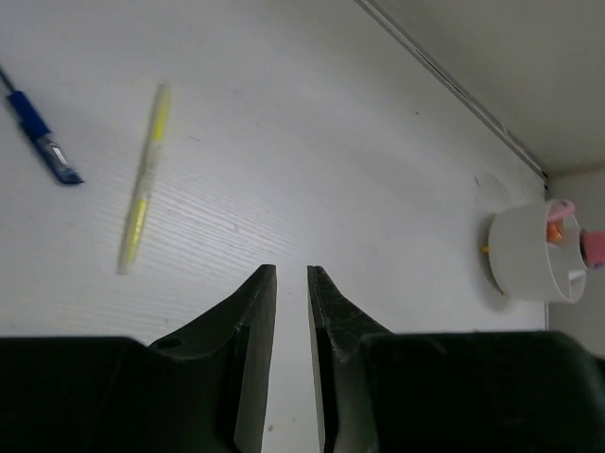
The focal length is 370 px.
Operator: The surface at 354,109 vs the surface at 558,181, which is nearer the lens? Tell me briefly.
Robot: It looks like the surface at 354,109 is nearer.
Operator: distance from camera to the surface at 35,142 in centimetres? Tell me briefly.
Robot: About 23.5 centimetres from the camera.
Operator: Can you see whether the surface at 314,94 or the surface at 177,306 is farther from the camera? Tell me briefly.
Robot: The surface at 314,94 is further away.
